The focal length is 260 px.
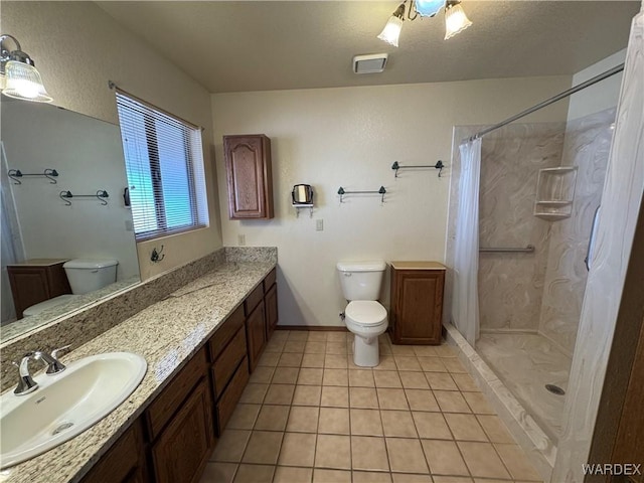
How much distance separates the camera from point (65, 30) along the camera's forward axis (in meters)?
1.20

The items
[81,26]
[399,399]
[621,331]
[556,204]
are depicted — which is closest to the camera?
[621,331]

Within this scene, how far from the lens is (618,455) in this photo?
592mm

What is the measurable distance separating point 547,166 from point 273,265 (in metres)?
2.72

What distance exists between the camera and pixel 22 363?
871 millimetres

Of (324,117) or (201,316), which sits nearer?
(201,316)

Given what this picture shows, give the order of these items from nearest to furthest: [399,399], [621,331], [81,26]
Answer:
[621,331] < [81,26] < [399,399]

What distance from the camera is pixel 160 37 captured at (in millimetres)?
1630

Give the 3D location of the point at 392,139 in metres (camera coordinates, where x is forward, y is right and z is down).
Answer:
(2.42, 0.67, -0.96)

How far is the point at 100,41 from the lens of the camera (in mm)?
1373

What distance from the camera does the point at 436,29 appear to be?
1582mm

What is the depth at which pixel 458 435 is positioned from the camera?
5.14 ft

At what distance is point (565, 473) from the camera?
1120mm

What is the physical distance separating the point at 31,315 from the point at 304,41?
2025 millimetres

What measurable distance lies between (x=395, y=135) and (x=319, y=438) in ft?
8.02

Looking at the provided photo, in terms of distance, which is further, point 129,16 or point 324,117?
point 324,117

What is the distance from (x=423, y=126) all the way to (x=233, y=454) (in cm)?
285

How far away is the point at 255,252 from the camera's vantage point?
2.70 meters

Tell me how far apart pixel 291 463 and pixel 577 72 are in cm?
357

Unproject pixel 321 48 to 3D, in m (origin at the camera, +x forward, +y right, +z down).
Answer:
(1.76, 0.00, -1.31)

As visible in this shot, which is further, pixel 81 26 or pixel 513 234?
pixel 513 234

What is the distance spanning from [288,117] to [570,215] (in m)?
2.65

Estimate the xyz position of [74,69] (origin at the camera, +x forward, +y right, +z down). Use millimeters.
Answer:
(1245, -1191, -827)
